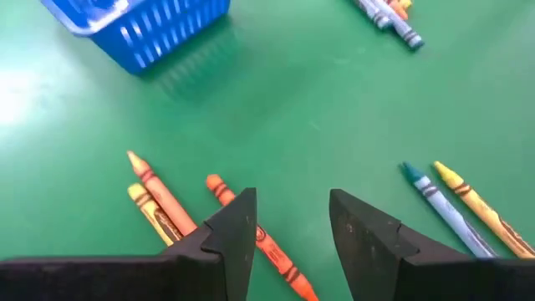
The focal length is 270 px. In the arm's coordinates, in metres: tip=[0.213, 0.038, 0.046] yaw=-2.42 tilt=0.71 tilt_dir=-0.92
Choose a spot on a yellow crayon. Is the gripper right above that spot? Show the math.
Yellow crayon: pixel (156, 216)
Spot straight below the gripper: (281, 217)
Offset right in the picture ~ -0.070 m
Offset up in the picture ~ -0.001 m
Picture right, in the arm's axes = (cos(yaw), sin(yaw)) = (cos(-2.42), sin(-2.42)) = (-0.751, -0.661)
Picture up, in the arm's axes = (-sin(yaw), cos(yaw)) = (0.661, -0.751)
Move = offset right * picture right + offset up * picture up = -0.070 * (-0.751, -0.661) + (-0.001) * (0.661, -0.751) = (0.052, 0.047) m
Target = tip + move = (0.213, 0.038) + (0.052, 0.047) = (0.265, 0.085) m
Length of the move = sqrt(0.052**2 + 0.047**2) = 0.070 m
Lined up (within 0.02 m)? 0.070 >= 0.02, so no
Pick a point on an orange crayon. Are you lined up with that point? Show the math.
Orange crayon: pixel (179, 216)
Spot straight below the gripper: (281, 217)
Offset right in the picture ~ -0.057 m
Offset up in the picture ~ 0.000 m
Picture right, in the arm's axes = (cos(yaw), sin(yaw)) = (cos(-2.42), sin(-2.42)) = (-0.751, -0.661)
Picture up, in the arm's axes = (-sin(yaw), cos(yaw)) = (0.661, -0.751)
Move = offset right * picture right + offset up * picture up = -0.057 * (-0.751, -0.661) + 0.000 * (0.661, -0.751) = (0.043, 0.038) m
Target = tip + move = (0.213, 0.038) + (0.043, 0.038) = (0.256, 0.076) m
Length of the move = sqrt(0.043**2 + 0.038**2) = 0.057 m
Lined up (within 0.02 m)? 0.057 >= 0.02, so no
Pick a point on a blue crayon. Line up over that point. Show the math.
Blue crayon: pixel (478, 246)
Spot straight below the gripper: (281, 217)
Offset right in the picture ~ 0.112 m
Offset up in the picture ~ -0.016 m
Picture right, in the arm's axes = (cos(yaw), sin(yaw)) = (cos(-2.42), sin(-2.42)) = (-0.751, -0.661)
Picture up, in the arm's axes = (-sin(yaw), cos(yaw)) = (0.661, -0.751)
Move = offset right * picture right + offset up * picture up = 0.112 * (-0.751, -0.661) + (-0.016) * (0.661, -0.751) = (-0.095, -0.062) m
Target = tip + move = (0.213, 0.038) + (-0.095, -0.062) = (0.118, -0.024) m
Length of the move = sqrt((-0.095)**2 + (-0.062)**2) = 0.113 m
Lined up before the move (within 0.02 m)? 0.113 >= 0.02, so no
